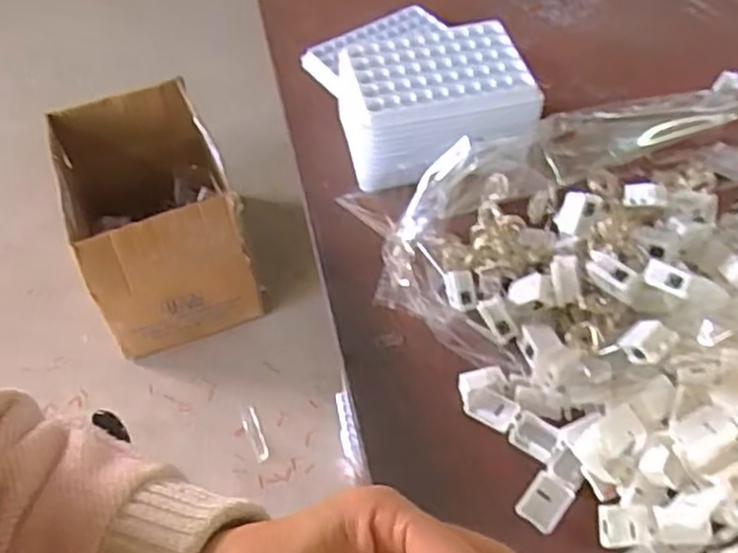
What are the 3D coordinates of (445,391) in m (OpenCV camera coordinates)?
(0.046, 0.069, 0.432)

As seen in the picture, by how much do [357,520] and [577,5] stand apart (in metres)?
0.65

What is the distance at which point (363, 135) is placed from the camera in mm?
505

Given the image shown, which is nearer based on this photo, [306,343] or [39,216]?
[306,343]

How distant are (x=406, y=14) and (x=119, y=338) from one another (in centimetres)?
88.2

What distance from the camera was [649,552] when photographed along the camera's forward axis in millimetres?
364

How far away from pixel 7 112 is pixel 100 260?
83.8 centimetres

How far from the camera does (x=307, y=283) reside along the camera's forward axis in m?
1.54

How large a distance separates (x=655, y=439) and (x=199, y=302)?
0.97m

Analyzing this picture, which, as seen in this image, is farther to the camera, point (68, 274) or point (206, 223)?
point (68, 274)

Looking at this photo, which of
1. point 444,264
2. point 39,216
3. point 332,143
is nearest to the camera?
point 444,264

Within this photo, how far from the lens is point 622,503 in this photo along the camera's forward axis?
1.224 ft

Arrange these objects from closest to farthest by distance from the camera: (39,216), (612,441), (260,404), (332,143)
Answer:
(612,441) → (332,143) → (260,404) → (39,216)

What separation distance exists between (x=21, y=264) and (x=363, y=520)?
1.36 m

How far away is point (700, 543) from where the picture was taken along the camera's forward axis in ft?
1.19

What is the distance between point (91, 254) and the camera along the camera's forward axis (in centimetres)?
110.1

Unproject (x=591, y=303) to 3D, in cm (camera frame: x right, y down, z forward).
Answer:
(12.5, 1.5, 41.1)

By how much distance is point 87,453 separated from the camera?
0.34 metres

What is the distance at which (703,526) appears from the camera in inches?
14.11

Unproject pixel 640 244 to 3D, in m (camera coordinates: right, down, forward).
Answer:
(0.160, -0.019, 0.431)

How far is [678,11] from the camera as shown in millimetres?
725

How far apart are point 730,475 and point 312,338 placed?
3.319 ft
